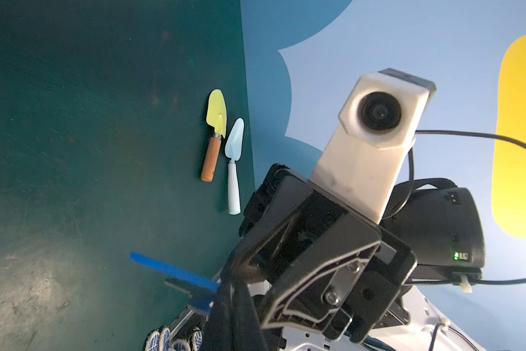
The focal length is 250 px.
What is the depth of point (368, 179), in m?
0.147
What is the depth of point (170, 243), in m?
0.398
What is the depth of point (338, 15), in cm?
58.2
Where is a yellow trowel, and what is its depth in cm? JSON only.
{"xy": [217, 104], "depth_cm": 51.3}
